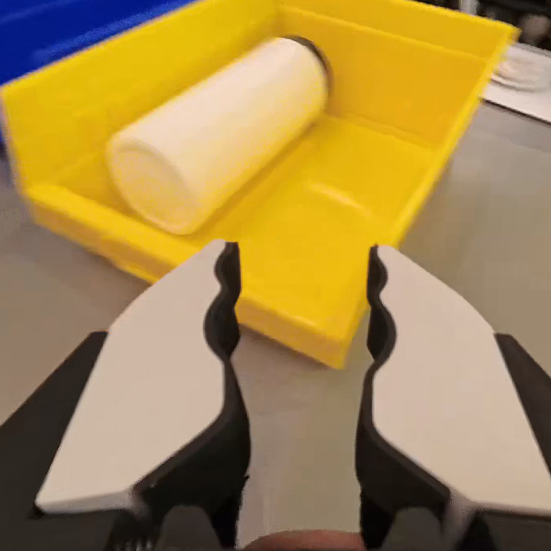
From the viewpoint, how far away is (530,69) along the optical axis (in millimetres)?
496

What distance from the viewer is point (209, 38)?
1.119 ft

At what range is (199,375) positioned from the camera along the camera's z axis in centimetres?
8.2

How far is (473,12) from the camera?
0.48 meters

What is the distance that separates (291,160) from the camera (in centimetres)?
37.5

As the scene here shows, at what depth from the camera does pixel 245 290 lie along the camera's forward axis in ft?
0.70

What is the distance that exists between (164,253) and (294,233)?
0.369ft

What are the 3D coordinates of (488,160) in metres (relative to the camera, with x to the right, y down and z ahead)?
(0.194, -0.104, 0.386)

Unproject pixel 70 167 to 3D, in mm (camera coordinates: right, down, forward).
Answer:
(-122, -65, 276)

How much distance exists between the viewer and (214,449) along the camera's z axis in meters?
0.07

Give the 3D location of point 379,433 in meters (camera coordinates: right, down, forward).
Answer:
(0.017, 0.025, 0.069)

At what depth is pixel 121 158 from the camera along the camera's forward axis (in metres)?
0.28

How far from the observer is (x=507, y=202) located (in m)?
0.35
